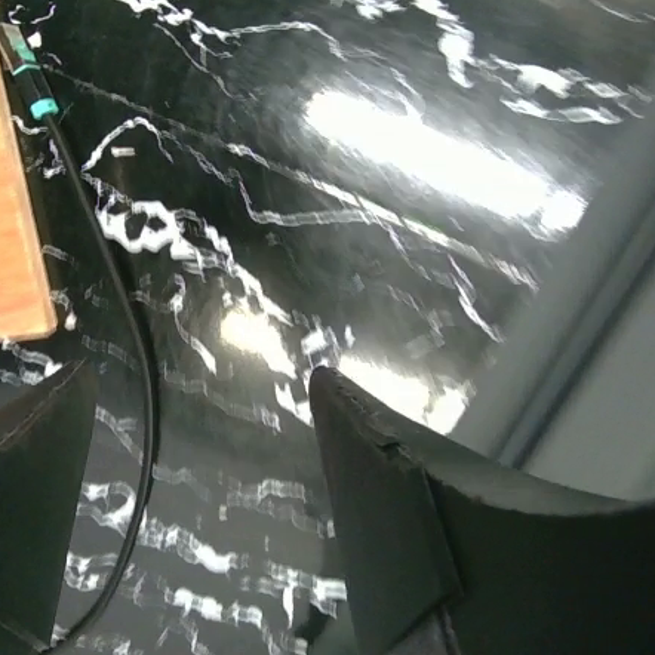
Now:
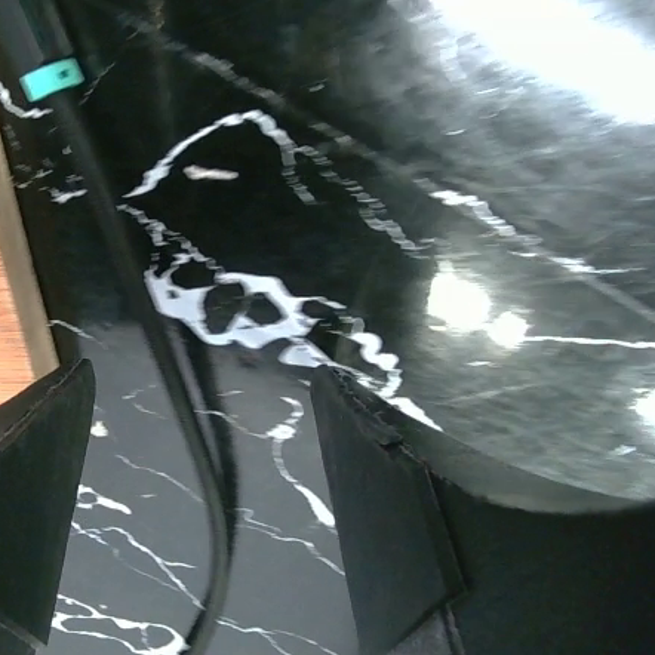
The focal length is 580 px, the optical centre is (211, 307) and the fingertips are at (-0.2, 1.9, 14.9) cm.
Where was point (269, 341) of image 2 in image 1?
[162, 242]
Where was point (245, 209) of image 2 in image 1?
[141, 167]
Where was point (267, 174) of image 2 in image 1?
[150, 148]
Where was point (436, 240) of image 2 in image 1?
[233, 171]
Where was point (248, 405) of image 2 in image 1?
[155, 290]
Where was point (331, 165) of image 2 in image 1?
[178, 140]
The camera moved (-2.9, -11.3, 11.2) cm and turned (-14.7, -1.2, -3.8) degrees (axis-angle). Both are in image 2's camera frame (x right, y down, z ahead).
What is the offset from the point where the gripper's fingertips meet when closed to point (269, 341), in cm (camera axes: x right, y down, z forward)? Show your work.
Match in image 1: (162, 242)
Lens distortion: small
Corrected for the turn = (162, 242) rotated by (14.7, 1.2, 3.8) degrees = (181, 81)
Shift in y = 81 - 341 = -260 px
Pixels from centre = 81 - 307 = -226 px
Depth = (focal length * move down - pixels from centre * move ahead) / shift = (580 * (-11.3) - (-226) * 11.2) / (-260) = (-6554 - (-2531.2)) / (-260) = -4022.8 / (-260) = 15.5 cm
Right of the camera = (x - centre x) * depth / focal length = (269 - 211) * 15.5 / 580 = 1.6 cm
Down from the camera = (y - centre y) * depth / focal length = (341 - 307) * 15.5 / 580 = 0.9 cm
From the fingertips = (right, down, depth) - fingertips = (1.6, 0.9, 15.5) - (-0.2, 1.9, 14.9) = (1.8, -1.0, 0.6) cm
Is that point where the fingertips would close? maybe
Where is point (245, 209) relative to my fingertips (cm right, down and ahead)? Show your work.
Match in image 1: (141, 167)
Lens distortion: small
Corrected for the turn = (141, 167) rotated by (14.7, 1.2, 3.8) degrees = (162, -9)
Shift in y = -9 - 209 = -218 px
Pixels from centre = -9 - 307 = -316 px
Depth = (focal length * move down - pixels from centre * move ahead) / shift = (580 * (-11.3) - (-316) * 11.2) / (-218) = (-6554 - (-3539.2)) / (-218) = -3014.8 / (-218) = 13.8 cm
Right of the camera = (x - centre x) * depth / focal length = (245 - 211) * 13.8 / 580 = 0.8 cm
Down from the camera = (y - centre y) * depth / focal length = (209 - 307) * 13.8 / 580 = -2.3 cm
From the fingertips = (right, down, depth) - fingertips = (0.8, -2.3, 13.8) - (-0.2, 1.9, 14.9) = (1.0, -4.2, -1.1) cm
Is that point where the fingertips would close? no
